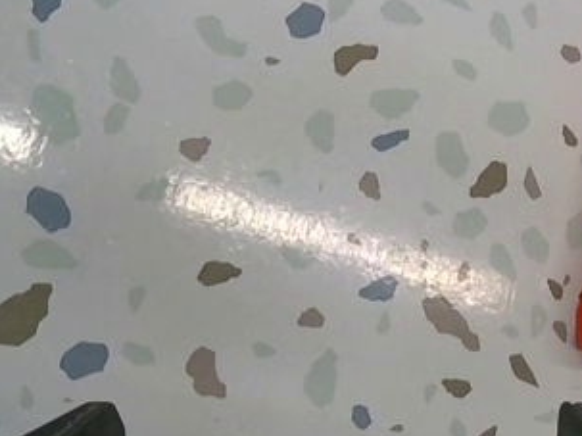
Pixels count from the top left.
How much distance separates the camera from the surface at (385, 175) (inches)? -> 11.4
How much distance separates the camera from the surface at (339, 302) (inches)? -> 11.1
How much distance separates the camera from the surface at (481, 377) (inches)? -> 11.5
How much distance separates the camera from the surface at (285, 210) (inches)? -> 11.0
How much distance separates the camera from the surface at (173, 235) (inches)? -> 10.6
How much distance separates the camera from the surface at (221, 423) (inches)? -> 10.5
